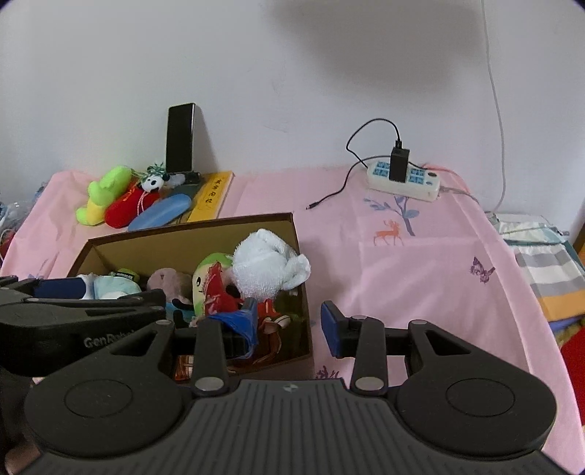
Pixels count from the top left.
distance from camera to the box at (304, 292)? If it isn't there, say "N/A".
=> 24.5 centimetres.
